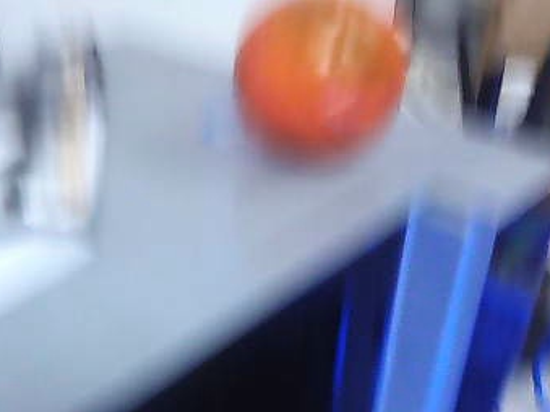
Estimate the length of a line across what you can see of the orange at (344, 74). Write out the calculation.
Actual size ~ 7.2 cm
Edges: (236, 74), (406, 74)
Size in pixels = 406 - 236 = 170 px
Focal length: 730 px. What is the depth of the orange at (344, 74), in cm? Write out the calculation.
Distance = focal length * actual size / size in pixels = 730 * 7.2 / 170 = 30.9 cm
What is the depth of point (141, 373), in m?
0.226
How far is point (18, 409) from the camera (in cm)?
21.3
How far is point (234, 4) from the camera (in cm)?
76.9
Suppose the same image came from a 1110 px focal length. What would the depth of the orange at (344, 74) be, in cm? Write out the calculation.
Distance = focal length * actual size / size in pixels = 1110 * 7.2 / 170 = 47.0 cm
